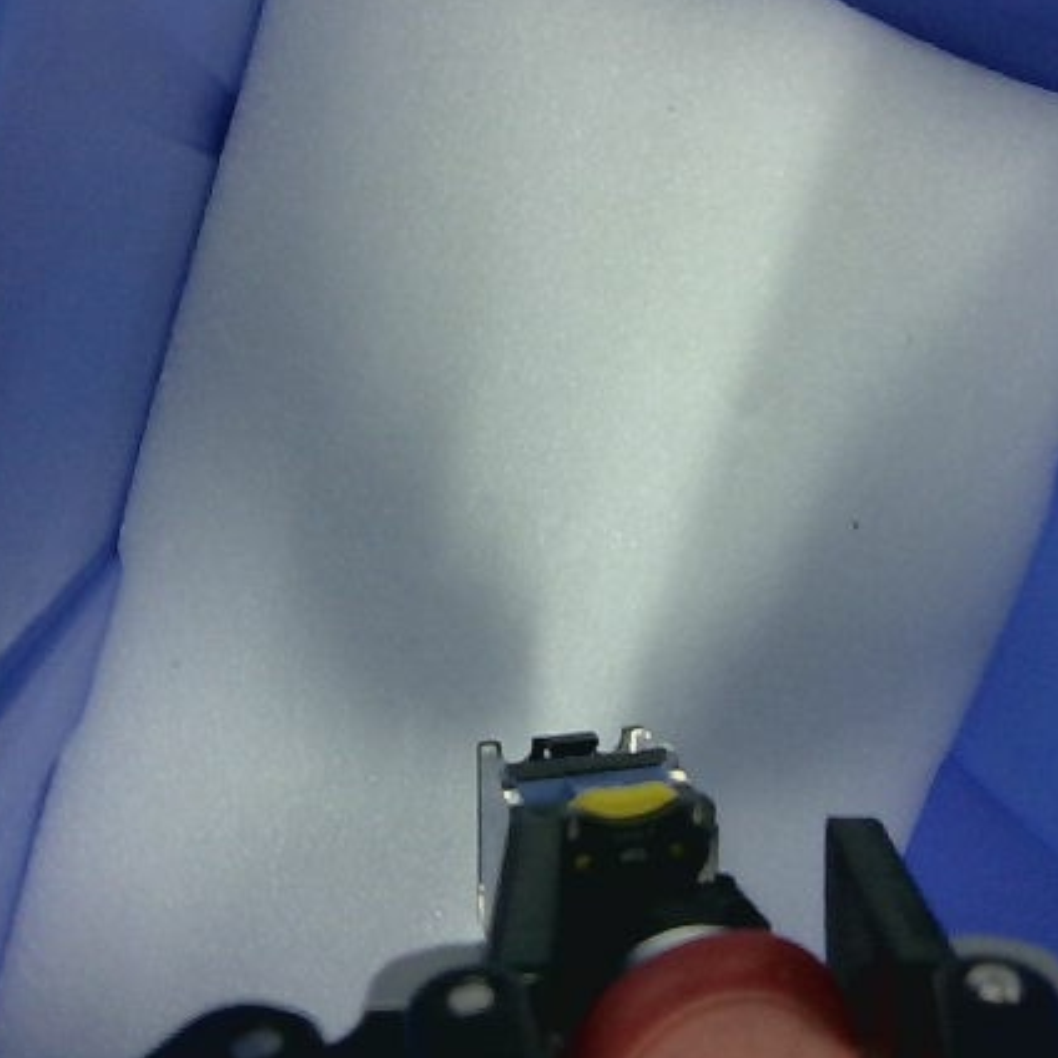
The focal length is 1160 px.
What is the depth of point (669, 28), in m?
0.206
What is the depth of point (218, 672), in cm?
21.2
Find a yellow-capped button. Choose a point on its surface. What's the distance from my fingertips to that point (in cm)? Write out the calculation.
Where the fingertips would meet: at (694, 887), depth ≈ 16.0 cm
Yellow-capped button: at (617, 804), depth ≈ 16.3 cm
Ahead = object depth - fingertip depth = 16.3 - 16.0 = 0.3 cm
Right of the fingertips ≈ -1.1 cm
Down from the fingertips ≈ -1.0 cm
Straight-line distance = √(ahead² + right² + down²) = √(0.3² + (-1.1)² + (-1.0)²) = 1.5 cm
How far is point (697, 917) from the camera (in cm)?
15.2
